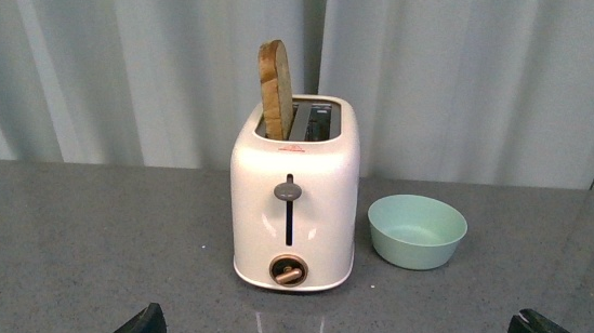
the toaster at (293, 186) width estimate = 11.9 centimeters
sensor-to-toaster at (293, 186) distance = 37.2 centimeters
